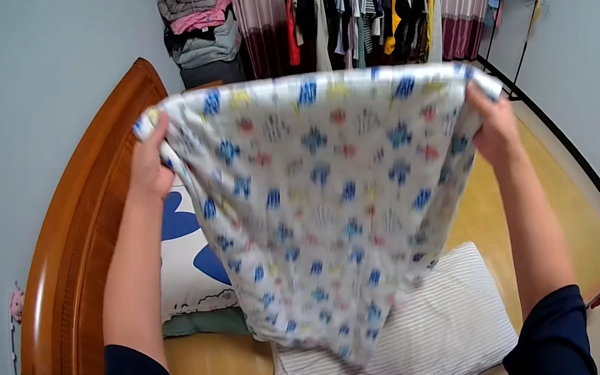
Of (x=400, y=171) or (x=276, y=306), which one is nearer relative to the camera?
(x=400, y=171)

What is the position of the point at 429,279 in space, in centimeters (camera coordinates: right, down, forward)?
(38.7, 28.8, 76.4)

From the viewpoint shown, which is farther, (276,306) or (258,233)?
(276,306)

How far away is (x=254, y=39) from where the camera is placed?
2372mm

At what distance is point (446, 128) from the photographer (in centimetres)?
35.7

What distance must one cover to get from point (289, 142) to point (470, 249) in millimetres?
791

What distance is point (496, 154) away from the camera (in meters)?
0.30

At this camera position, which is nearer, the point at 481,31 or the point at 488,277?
the point at 488,277

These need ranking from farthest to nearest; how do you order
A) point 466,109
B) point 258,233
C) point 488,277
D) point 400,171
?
point 488,277, point 258,233, point 400,171, point 466,109

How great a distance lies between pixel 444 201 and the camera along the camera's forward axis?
0.52m

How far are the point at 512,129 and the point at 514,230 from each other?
5.26 inches

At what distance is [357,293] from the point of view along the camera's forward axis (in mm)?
568

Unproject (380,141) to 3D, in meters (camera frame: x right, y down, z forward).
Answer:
(0.122, -0.071, 0.416)

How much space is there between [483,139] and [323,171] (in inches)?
10.05

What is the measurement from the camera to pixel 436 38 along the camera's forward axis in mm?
1789

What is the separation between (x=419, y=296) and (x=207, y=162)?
0.69 meters

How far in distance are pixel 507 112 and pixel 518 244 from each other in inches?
7.08

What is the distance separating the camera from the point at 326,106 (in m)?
0.38

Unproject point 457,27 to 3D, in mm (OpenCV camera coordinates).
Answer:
(1698, -1824, 2414)

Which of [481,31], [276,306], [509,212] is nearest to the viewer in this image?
[509,212]

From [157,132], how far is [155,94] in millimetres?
1305

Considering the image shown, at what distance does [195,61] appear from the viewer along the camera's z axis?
1.91m

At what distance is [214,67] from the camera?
1990 mm
